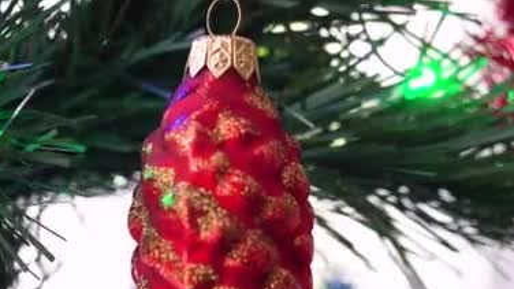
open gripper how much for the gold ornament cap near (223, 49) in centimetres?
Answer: 1.6 centimetres
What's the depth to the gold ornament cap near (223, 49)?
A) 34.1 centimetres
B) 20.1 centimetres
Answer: A) 34.1 centimetres
